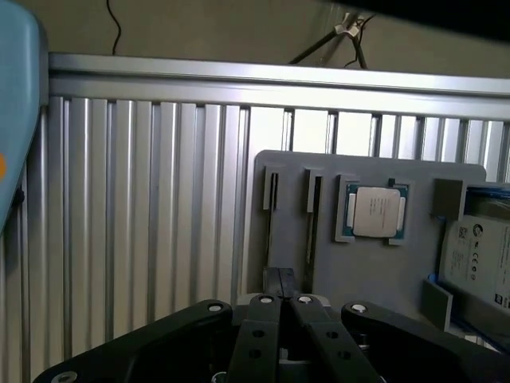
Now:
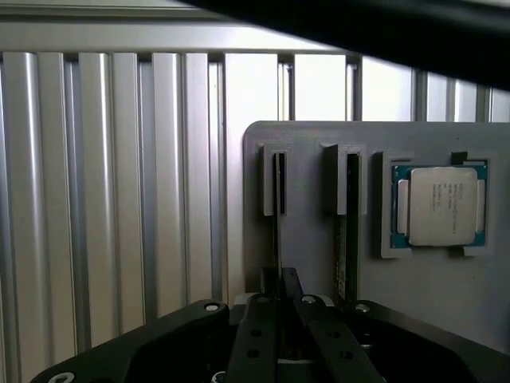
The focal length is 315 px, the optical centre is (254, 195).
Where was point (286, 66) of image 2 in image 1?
[290, 114]
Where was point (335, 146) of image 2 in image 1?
[310, 170]
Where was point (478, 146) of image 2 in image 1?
[404, 175]
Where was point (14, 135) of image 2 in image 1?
[121, 148]
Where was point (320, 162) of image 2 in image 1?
[302, 178]
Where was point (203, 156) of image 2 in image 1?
[231, 169]
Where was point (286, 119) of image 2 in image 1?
[286, 148]
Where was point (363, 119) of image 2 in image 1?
[334, 152]
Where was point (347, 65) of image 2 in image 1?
[330, 115]
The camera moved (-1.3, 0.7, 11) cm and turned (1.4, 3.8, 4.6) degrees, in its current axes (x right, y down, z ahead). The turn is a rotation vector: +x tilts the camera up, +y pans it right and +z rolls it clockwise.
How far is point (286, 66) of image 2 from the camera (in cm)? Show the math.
In image 1: (290, 114)
Lens distortion: small
Corrected for the turn = (290, 114) rotated by (-1.4, -3.8, -4.6) degrees = (263, 121)
Shift in y = 121 − 66 = 55 px
Pixels from centre = 121 − 195 = -74 px
Depth = (focal length × move down − pixels from centre × move ahead) / shift = (315 × 0.7 − (-74) × 11) / 55 = (220.5 − (-814)) / 55 = 1034.5 / 55 = 18.8 cm
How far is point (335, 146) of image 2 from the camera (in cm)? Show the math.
In image 1: (310, 170)
Lens distortion: small
Corrected for the turn = (310, 170) rotated by (-1.4, -3.8, -4.6) degrees = (287, 174)
Shift in x = 287 − 335 = -48 px
Pixels from centre = 287 − 254 = 33 px
Depth = (focal length × move right − pixels from centre × move ahead) / shift = (315 × (-1.3) − 33 × 11) / (-48) = (-409.5 − 363) / (-48) = -772.5 / (-48) = 16.1 cm
